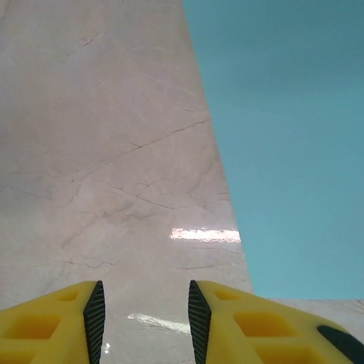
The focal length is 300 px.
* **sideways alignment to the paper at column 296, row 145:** 8.5 centimetres to the right
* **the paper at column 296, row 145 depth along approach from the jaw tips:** 9.0 centimetres
